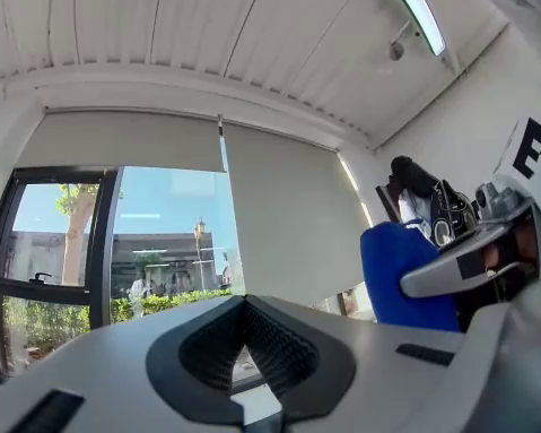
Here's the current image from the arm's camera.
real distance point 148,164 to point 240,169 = 0.72 m.
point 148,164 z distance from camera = 0.99 m.
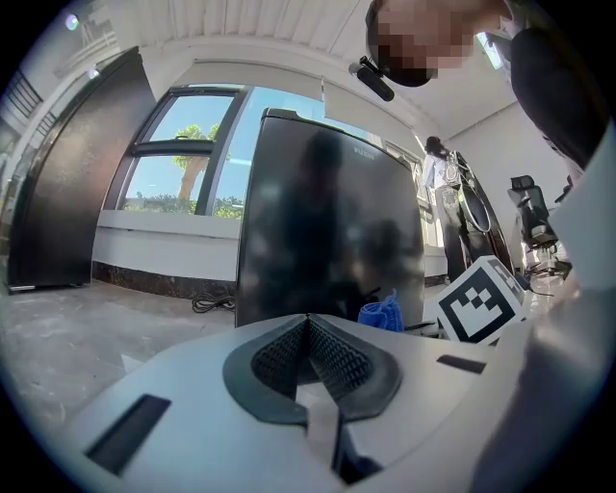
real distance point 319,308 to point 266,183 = 0.20 m.
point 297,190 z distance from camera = 0.21 m.
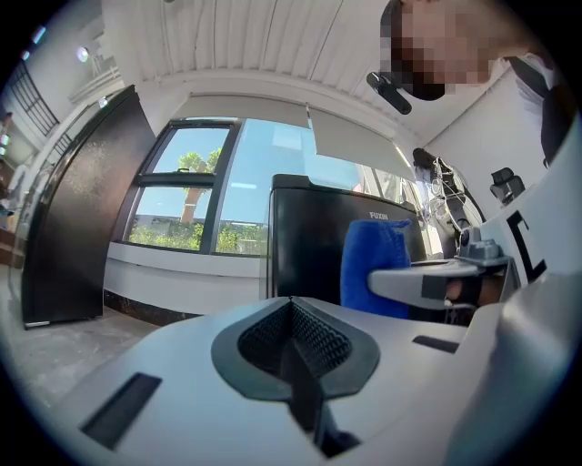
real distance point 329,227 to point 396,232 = 0.10 m.
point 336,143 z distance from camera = 1.49 m.
